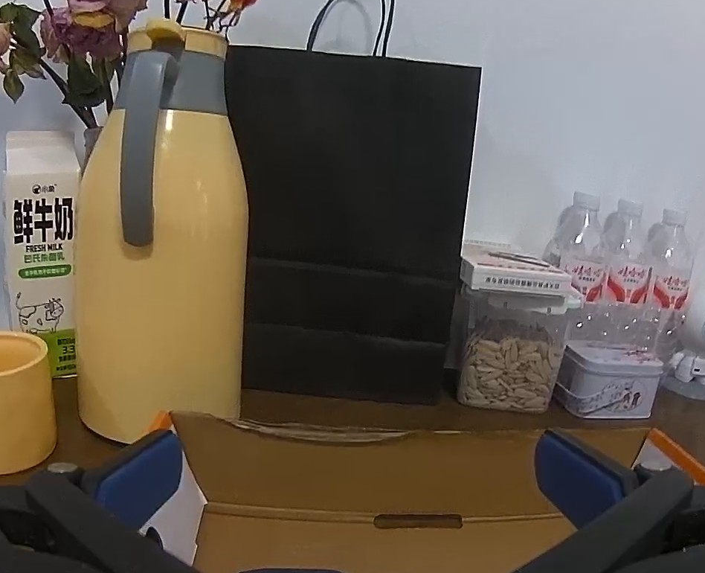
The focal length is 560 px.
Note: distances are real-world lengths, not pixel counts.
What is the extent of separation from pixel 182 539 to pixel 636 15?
2.348ft

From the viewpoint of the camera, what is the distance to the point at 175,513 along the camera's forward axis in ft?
0.895

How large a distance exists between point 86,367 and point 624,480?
0.390m

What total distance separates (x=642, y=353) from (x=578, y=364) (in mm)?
91

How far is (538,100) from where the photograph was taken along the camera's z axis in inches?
23.28

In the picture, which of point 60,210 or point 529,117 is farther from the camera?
point 529,117

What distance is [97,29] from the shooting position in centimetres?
37.9

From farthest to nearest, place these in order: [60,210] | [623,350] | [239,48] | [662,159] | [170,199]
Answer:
[662,159] > [623,350] > [239,48] > [60,210] > [170,199]

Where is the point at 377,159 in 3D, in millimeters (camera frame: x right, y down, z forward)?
(23, -116, 498)

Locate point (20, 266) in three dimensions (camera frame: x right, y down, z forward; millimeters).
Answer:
(-299, -20, 436)

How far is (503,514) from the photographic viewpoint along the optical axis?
1.136 feet

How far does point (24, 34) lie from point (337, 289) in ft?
1.351

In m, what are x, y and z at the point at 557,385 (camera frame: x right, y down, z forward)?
(0.222, 0.107, 0.566)

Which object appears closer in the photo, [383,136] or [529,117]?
[383,136]

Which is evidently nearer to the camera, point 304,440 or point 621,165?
point 304,440

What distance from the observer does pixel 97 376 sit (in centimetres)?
38.3

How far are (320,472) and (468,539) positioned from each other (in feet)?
0.345

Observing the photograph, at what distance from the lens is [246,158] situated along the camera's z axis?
1.650 feet

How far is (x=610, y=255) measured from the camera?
0.603m

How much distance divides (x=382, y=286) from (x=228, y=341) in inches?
6.36

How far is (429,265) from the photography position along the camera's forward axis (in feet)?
1.679

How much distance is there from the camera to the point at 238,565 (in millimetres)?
280

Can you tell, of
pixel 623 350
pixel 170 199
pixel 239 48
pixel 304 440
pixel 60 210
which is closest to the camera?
pixel 304 440
